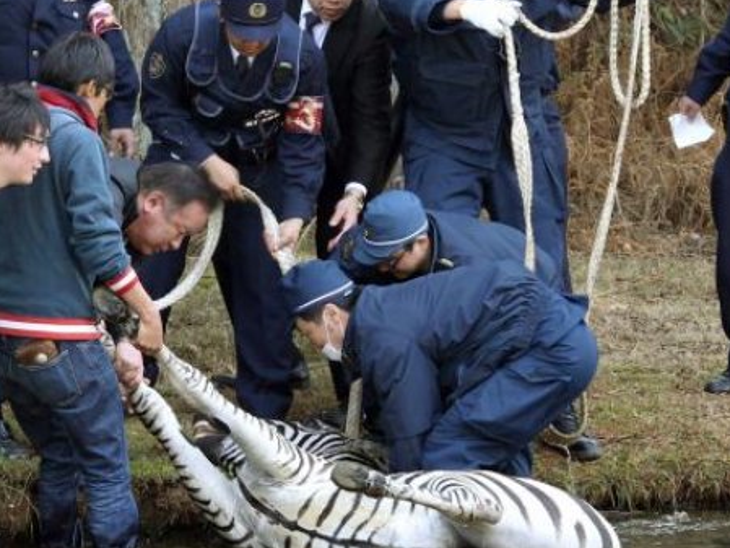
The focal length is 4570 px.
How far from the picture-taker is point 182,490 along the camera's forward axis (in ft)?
58.4

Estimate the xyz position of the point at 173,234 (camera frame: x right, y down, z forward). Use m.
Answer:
(-0.72, -0.15, 17.10)

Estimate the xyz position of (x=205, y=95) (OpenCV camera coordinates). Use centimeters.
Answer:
(-64, -72, 1831)

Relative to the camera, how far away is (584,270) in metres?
25.8

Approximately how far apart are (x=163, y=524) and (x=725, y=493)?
8.14 feet

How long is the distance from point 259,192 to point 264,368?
2.42ft

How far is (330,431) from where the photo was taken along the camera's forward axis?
18218 millimetres

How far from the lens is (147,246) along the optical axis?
1730cm

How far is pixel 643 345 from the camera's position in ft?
72.4

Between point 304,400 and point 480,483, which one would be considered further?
point 304,400

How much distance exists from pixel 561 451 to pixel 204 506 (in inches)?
87.1

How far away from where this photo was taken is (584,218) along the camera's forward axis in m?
29.5

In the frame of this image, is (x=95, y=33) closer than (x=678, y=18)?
Yes

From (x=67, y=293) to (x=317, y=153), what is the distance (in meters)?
2.80

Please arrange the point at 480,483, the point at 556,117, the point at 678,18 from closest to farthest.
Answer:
the point at 480,483, the point at 556,117, the point at 678,18

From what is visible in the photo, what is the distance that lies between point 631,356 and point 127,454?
5105 millimetres

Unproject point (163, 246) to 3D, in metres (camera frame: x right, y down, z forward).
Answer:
(-0.76, -0.10, 17.29)

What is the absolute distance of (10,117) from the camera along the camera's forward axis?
592 inches

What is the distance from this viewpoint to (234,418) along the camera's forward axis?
16822 mm

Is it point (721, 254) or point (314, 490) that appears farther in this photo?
point (721, 254)

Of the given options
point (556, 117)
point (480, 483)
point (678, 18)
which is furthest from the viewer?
point (678, 18)

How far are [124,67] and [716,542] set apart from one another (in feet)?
11.7

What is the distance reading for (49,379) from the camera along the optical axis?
15915 mm
